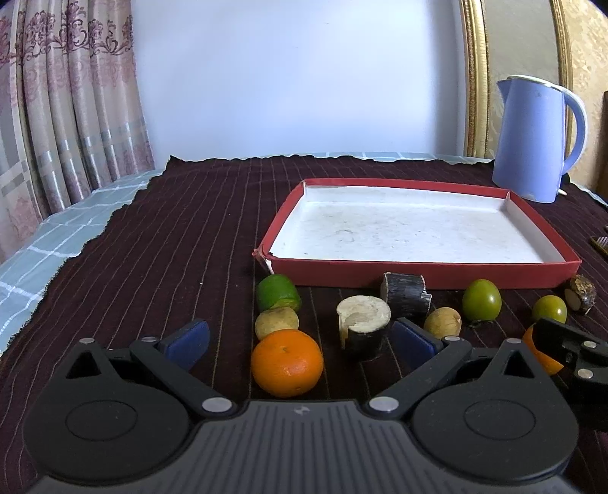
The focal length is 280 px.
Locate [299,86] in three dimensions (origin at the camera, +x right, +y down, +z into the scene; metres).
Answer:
(-0.008, -0.552, 0.829)

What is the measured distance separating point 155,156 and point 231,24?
2.118 feet

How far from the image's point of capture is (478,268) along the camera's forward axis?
204 millimetres

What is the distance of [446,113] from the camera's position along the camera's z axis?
0.759 metres

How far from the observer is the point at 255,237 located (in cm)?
33.3

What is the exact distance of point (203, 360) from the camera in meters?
0.185

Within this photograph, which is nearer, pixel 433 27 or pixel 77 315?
pixel 77 315

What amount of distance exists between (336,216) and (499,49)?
0.782 meters

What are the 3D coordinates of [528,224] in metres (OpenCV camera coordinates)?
(0.300, -0.038, 0.289)

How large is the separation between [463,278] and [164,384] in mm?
229

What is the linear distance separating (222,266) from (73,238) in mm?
350

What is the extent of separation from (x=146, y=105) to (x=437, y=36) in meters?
1.135

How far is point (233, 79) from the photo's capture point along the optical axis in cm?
85.1

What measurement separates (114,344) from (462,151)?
37.15 inches

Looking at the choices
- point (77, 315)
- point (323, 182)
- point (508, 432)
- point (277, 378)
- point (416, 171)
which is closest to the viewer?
point (508, 432)

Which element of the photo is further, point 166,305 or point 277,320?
point 166,305

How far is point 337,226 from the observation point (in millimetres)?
337

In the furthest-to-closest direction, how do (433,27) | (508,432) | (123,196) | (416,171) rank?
(433,27), (123,196), (416,171), (508,432)

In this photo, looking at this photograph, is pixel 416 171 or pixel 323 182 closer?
pixel 323 182

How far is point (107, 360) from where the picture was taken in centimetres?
6.8

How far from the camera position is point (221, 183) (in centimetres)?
52.8

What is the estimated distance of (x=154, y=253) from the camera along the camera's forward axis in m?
0.319

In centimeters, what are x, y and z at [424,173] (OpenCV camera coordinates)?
(23.6, -15.3, 50.1)
